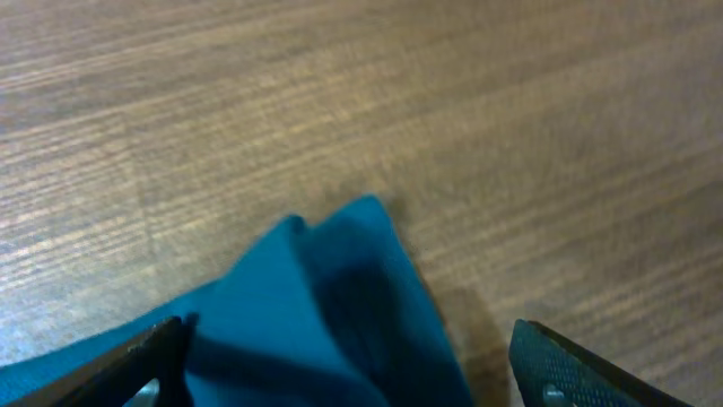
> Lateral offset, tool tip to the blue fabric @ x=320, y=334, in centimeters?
left: 1.0 cm
